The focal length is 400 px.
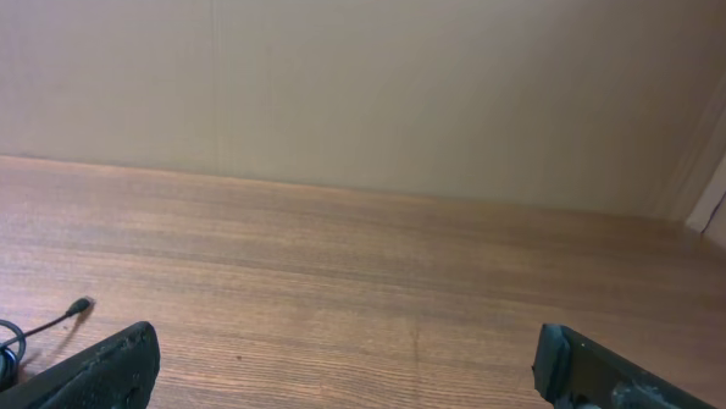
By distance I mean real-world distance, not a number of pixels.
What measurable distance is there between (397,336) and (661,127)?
0.532m

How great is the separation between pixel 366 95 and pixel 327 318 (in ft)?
1.113

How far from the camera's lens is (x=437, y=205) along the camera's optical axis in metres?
0.612

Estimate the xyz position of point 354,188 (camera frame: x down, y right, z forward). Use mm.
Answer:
(-26, -14, 638)

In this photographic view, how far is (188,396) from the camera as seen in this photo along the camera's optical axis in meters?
0.283

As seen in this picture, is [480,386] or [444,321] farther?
[444,321]

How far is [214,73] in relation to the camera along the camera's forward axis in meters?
0.565

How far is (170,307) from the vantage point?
0.359 m

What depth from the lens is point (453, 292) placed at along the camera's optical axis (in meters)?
0.425

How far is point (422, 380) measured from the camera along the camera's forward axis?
0.318 m

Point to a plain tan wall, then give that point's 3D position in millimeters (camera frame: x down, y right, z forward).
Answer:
(359, 78), at (-181, -5, 568)

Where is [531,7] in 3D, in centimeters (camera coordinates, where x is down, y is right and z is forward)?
(-26.3, 22.5, 52.5)

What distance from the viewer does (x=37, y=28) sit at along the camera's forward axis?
0.539 metres

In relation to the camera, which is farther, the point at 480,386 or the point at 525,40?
the point at 525,40

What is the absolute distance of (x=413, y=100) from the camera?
22.89 inches

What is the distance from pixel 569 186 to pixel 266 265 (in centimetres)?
49.2

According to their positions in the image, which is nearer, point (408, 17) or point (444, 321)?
point (444, 321)

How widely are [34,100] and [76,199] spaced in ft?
0.658
